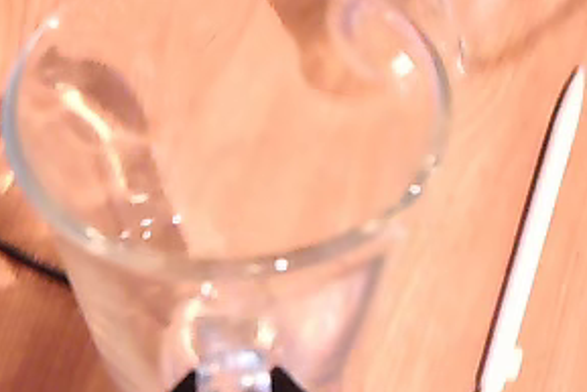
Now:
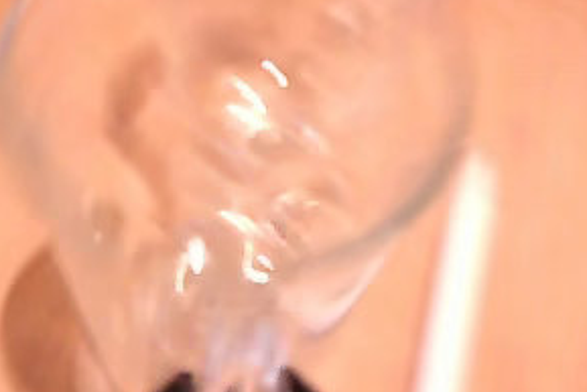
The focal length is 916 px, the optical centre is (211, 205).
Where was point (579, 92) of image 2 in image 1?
out of view
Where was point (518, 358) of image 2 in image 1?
[581, 230]
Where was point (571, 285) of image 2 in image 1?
out of view
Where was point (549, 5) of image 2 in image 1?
out of view
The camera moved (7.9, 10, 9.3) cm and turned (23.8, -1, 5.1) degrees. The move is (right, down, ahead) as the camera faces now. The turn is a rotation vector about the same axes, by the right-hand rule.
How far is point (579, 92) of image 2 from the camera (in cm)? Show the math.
Same point in image 1: out of view, so can't triangulate
Depth ~ 29.2 cm
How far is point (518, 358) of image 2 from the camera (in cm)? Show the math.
Same point in image 1: (581, 230)
Lens distortion: small
Without the rotation = (581, 230) rotated by (-23.8, 1, -5.1) degrees = (656, 601)
Disparity in y = 601 - 358 = 243 px
Pixels from centre = 601 - 205 = 396 px
Depth = (focal length * move down - pixels from centre * move ahead) / disparity = (916 * 10 - 396 * 9.3) / 243 = (9160 - 3682.8) / 243 = 5477.2 / 243 = 22.5 cm
